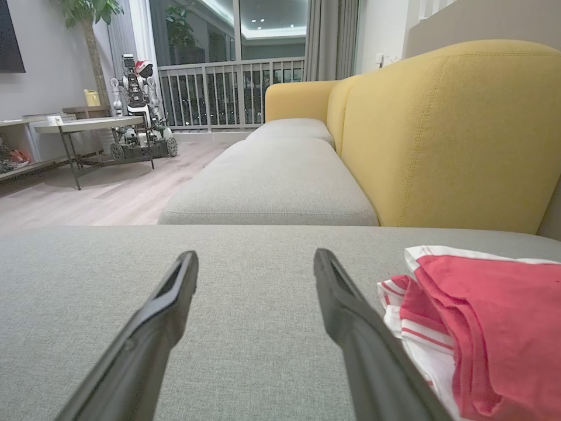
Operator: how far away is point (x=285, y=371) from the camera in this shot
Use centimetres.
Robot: 23.6 centimetres.
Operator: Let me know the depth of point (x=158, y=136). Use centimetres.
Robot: 274.8 centimetres.
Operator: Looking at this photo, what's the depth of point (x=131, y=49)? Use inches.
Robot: 132.5 inches.
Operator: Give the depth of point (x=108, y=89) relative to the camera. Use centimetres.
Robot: 296.5 centimetres.
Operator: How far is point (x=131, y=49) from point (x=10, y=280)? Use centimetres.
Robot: 395.8 centimetres.
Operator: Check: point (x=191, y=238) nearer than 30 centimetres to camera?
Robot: No.
